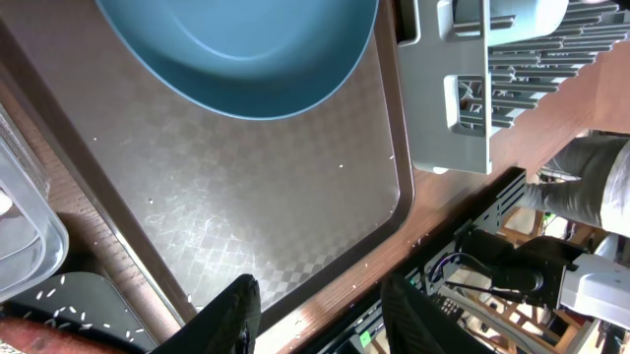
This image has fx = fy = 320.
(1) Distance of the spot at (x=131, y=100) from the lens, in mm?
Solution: The distance from the camera to the spot at (x=131, y=100) is 223 millimeters.
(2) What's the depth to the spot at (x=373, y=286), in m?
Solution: The spot at (x=373, y=286) lies at roughly 0.447 meters from the camera.
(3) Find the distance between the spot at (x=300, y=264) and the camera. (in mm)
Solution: The spot at (x=300, y=264) appears at a camera distance of 355 millimeters.
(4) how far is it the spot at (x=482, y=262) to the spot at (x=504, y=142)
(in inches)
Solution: Measured in 3D, the distance from the spot at (x=482, y=262) to the spot at (x=504, y=142) is 8.4 inches.
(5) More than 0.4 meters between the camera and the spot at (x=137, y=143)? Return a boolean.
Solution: false
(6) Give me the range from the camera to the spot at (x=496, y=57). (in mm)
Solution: In this image, the depth of the spot at (x=496, y=57) is roughly 391 millimeters.
